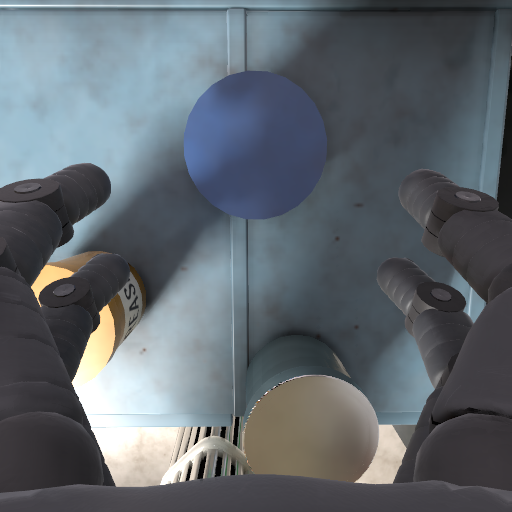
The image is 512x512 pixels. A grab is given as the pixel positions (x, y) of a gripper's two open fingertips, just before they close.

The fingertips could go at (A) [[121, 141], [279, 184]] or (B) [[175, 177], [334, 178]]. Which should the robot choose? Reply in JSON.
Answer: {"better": "B", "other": "finger_hits_object"}

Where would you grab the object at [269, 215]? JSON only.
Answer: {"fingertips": [[174, 147], [335, 160]]}

